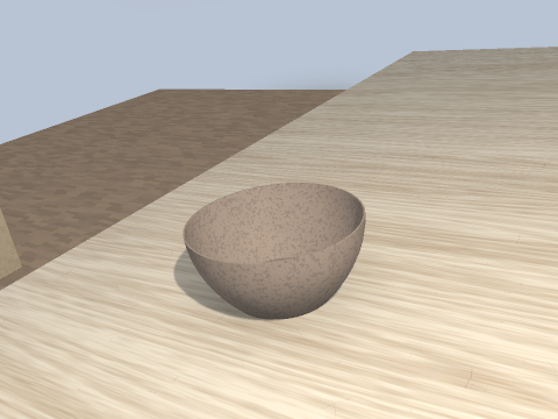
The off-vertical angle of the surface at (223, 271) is 7°.
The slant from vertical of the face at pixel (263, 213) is 18°.
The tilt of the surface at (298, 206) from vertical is 16°.
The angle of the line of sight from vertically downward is 66°.
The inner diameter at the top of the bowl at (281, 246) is 11.5 centimeters.
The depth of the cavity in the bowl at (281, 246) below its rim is 5.1 centimeters.
